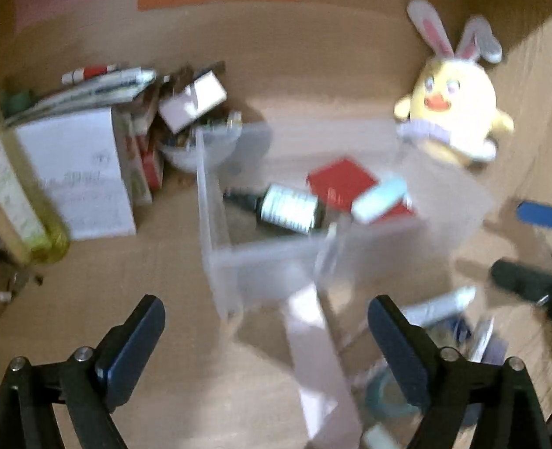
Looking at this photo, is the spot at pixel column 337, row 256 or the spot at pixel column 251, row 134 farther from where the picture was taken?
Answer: spot at pixel column 251, row 134
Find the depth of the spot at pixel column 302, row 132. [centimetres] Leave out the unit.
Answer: 27.2
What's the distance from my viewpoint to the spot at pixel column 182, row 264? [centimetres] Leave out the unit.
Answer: 22.7
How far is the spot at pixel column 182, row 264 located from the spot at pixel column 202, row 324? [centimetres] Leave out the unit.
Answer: 6.2
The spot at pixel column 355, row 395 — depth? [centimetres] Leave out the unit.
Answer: 15.1
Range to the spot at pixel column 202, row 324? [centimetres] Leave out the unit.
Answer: 18.8
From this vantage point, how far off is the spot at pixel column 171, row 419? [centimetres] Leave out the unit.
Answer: 13.3
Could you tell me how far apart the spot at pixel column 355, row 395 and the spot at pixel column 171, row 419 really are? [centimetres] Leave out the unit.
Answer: 12.4
